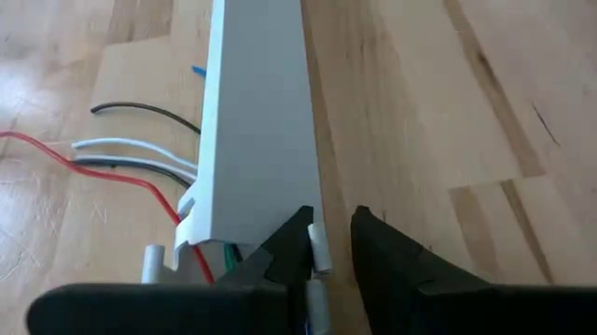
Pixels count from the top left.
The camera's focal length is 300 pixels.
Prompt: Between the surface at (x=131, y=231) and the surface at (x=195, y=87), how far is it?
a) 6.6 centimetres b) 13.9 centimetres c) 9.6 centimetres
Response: a

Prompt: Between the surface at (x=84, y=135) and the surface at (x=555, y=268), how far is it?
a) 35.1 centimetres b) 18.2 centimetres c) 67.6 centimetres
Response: b

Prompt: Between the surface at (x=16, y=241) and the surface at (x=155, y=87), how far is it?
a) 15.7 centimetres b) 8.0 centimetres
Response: b

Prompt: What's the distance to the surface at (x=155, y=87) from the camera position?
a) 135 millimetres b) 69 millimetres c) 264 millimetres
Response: a

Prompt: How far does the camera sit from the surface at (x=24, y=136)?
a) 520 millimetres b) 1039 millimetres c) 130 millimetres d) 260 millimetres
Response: c

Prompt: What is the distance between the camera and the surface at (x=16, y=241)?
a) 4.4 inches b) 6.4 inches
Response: a

